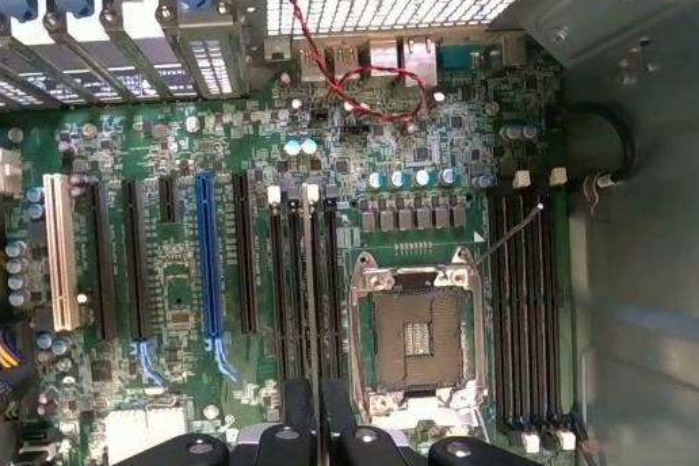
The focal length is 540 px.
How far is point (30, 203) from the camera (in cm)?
30.4
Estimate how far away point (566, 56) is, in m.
0.248
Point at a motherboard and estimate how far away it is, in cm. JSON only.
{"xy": [212, 253], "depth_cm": 29.8}
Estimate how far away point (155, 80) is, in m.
0.260
